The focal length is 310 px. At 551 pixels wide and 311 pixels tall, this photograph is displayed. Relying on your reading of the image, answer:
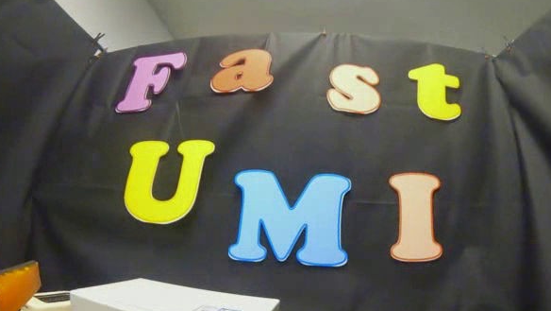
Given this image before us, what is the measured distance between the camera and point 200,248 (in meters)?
0.843

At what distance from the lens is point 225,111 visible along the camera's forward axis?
1.019m

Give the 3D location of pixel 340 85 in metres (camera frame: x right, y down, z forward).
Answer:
(0.214, -0.282, 1.016)

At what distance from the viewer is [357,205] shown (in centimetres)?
83.7

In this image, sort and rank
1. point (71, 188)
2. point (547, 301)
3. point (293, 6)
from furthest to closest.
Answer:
point (293, 6)
point (71, 188)
point (547, 301)

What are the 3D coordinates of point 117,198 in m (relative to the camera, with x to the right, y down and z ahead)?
(-0.552, 0.141, 0.941)

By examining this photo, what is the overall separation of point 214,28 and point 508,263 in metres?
2.678

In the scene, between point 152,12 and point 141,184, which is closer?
point 141,184

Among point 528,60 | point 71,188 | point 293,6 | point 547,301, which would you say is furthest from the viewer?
point 293,6

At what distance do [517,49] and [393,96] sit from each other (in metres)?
0.541

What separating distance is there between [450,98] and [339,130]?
17.27 inches

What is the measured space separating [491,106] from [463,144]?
219 millimetres

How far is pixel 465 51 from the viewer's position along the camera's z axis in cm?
102.6

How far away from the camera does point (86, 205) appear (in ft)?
3.101

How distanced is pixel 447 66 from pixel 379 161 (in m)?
0.560

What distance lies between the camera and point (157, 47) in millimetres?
1202

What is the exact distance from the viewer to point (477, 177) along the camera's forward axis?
2.609 feet

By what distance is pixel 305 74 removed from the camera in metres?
1.051

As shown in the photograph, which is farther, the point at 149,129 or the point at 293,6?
the point at 293,6

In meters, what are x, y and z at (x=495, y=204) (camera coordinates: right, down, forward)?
(0.664, 0.140, 0.730)

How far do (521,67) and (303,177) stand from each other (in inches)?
34.71

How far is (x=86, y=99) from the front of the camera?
1142 mm

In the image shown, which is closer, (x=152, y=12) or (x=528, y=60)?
(x=528, y=60)
